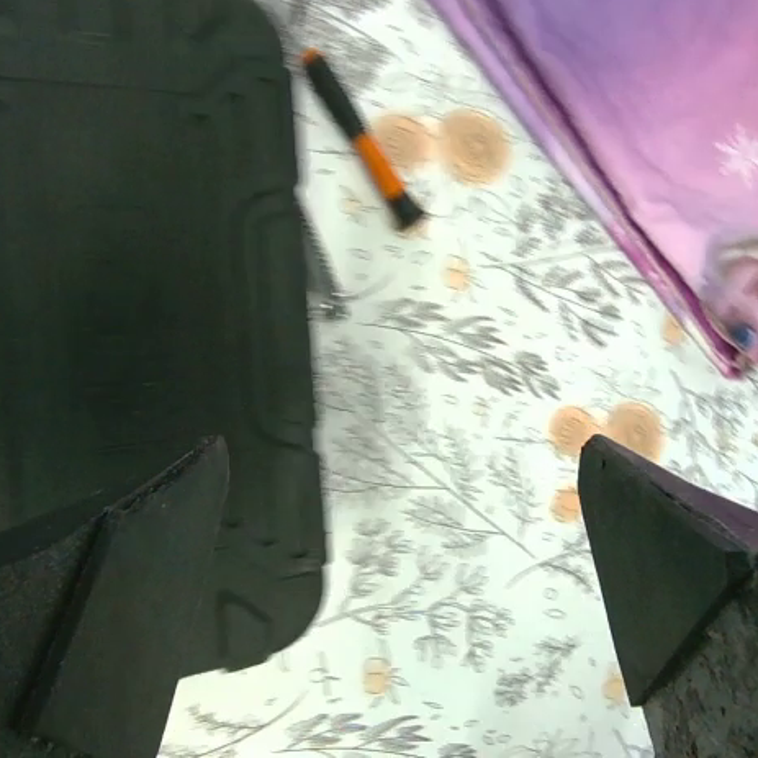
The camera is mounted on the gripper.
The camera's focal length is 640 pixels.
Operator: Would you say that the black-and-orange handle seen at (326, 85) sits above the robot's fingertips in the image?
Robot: yes
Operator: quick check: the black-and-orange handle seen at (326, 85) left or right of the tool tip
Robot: left
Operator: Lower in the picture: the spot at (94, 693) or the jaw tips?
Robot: the spot at (94, 693)
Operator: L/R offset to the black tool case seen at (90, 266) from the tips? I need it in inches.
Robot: 3.9 inches to the left
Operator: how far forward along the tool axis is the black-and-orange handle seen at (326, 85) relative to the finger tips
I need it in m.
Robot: 0.214 meters
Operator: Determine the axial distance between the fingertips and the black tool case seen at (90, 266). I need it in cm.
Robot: 7.4 centimeters
